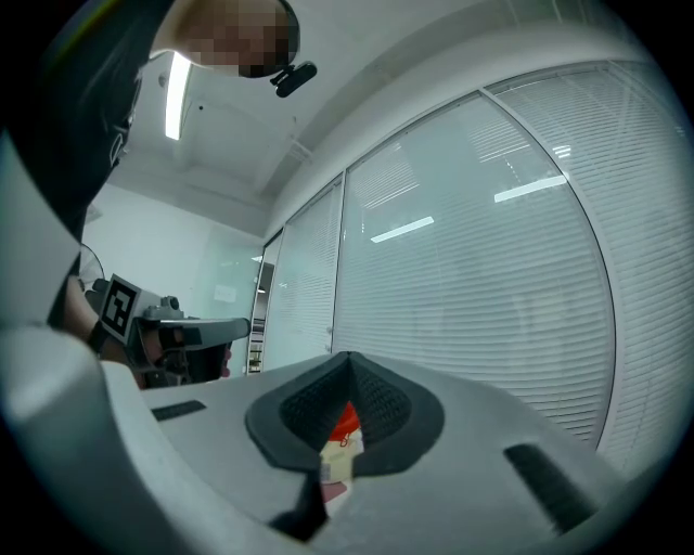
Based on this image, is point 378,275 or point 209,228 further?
point 209,228

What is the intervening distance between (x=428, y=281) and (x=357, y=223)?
0.555 meters

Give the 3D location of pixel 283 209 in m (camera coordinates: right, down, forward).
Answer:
(-0.960, -0.943, 2.237)

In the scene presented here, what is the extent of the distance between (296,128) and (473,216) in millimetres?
2243

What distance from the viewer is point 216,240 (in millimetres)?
2084

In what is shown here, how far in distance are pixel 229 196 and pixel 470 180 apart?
3386mm

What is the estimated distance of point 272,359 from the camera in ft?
4.446

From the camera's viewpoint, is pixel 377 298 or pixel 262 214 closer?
pixel 377 298

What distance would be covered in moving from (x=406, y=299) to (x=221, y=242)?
2741 mm

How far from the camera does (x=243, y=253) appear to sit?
237.4cm

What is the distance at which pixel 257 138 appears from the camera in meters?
1.824

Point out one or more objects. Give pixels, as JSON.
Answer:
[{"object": "red container", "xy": [344, 422]}]

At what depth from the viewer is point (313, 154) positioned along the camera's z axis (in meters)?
2.018

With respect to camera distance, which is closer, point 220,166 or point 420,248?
point 420,248

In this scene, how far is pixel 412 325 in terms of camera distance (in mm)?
566

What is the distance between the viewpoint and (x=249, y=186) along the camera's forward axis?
2685 millimetres

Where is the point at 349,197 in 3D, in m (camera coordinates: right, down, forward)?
(0.011, -0.523, 1.070)

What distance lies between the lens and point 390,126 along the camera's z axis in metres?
0.928
